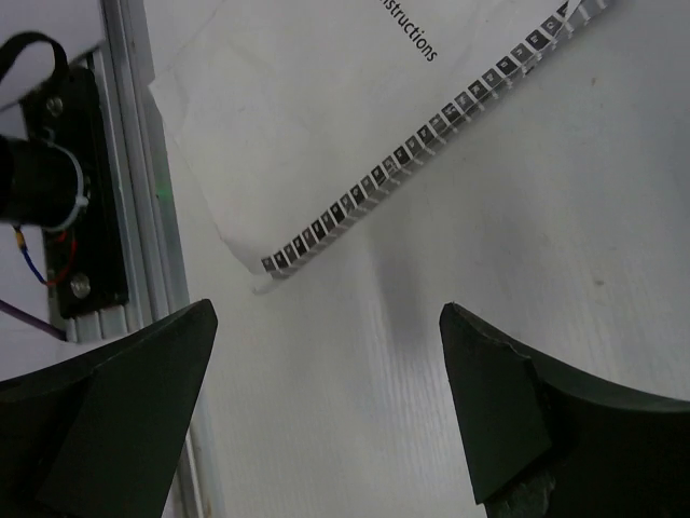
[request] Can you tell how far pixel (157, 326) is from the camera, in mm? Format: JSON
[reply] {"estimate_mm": 115}
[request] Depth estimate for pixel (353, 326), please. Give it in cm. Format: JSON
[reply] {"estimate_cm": 24.2}
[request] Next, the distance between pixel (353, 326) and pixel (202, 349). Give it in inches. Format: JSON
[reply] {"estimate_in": 4.6}
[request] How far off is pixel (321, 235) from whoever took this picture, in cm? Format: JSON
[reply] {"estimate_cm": 24.4}
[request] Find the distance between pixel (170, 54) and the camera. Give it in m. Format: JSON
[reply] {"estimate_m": 0.306}
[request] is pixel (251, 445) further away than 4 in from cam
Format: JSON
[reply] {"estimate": true}
